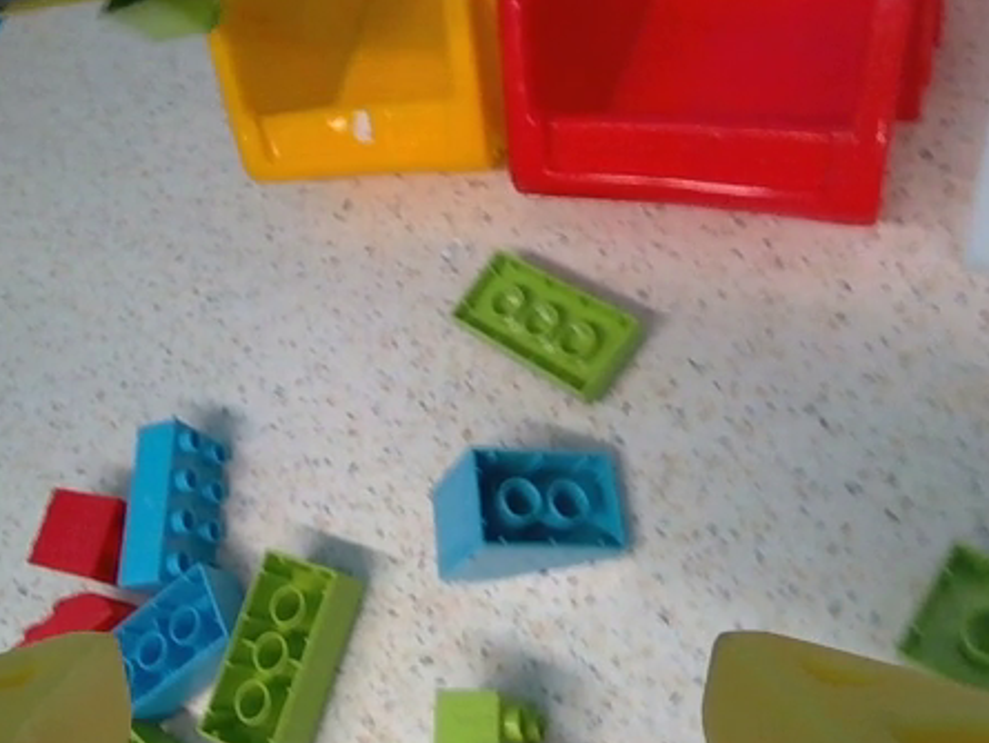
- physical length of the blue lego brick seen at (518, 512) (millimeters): 58
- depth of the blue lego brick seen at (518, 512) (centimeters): 27
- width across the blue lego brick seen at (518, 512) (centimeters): 4
